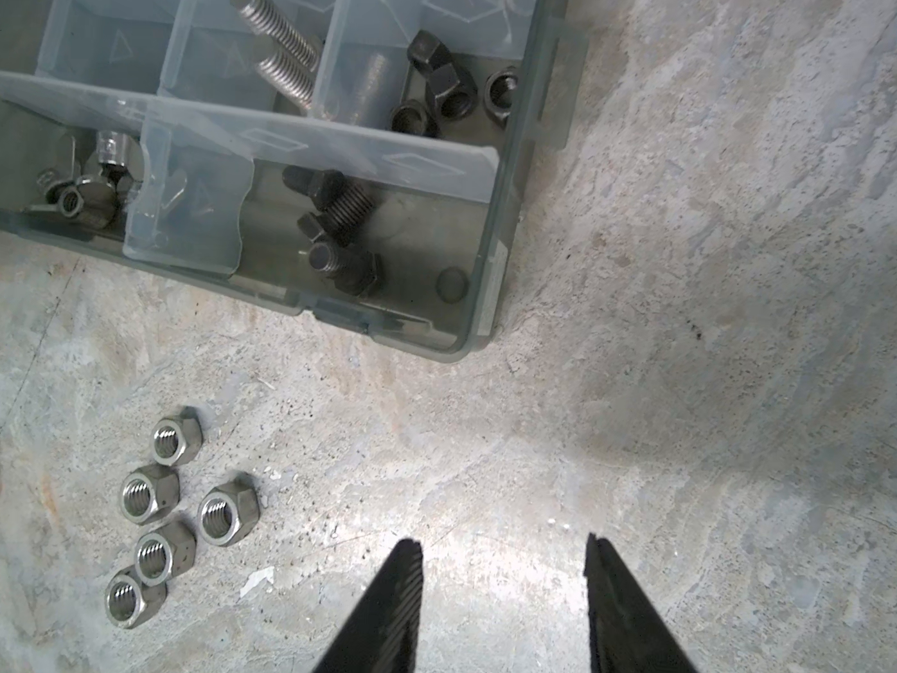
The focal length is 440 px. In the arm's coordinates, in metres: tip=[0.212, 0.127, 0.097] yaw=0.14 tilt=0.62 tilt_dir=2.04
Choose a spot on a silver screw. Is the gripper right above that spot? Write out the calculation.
Silver screw: pixel (252, 3)
Where the gripper would land: (542, 468)
Offset right in the picture ~ -0.110 m
Offset up in the picture ~ 0.180 m
Picture right, in the arm's axes = (cos(yaw), sin(yaw)) = (cos(0.14), sin(0.14)) = (0.990, 0.140)
Picture up, in the arm's axes = (-sin(yaw), cos(yaw)) = (-0.140, 0.990)
Move = offset right * picture right + offset up * picture up = -0.110 * (0.990, 0.140) + 0.180 * (-0.140, 0.990) = (-0.134, 0.163) m
Goal = tip + move = (0.212, 0.127) + (-0.134, 0.163) = (0.078, 0.290) m
Length of the move = sqrt((-0.134)**2 + 0.163**2) = 0.211 m
Lined up (within 0.02 m)? 0.211 >= 0.02, so no
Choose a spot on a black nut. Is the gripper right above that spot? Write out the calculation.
Black nut: pixel (450, 83)
Where the gripper would land: (542, 468)
Offset right in the picture ~ -0.033 m
Offset up in the picture ~ 0.152 m
Picture right, in the arm's axes = (cos(yaw), sin(yaw)) = (cos(0.14), sin(0.14)) = (0.990, 0.140)
Picture up, in the arm's axes = (-sin(yaw), cos(yaw)) = (-0.140, 0.990)
Move = offset right * picture right + offset up * picture up = -0.033 * (0.990, 0.140) + 0.152 * (-0.140, 0.990) = (-0.054, 0.146) m
Goal = tip + move = (0.212, 0.127) + (-0.054, 0.146) = (0.158, 0.273) m
Length of the move = sqrt((-0.054)**2 + 0.146**2) = 0.156 m
Lined up (within 0.02 m)? 0.156 >= 0.02, so no
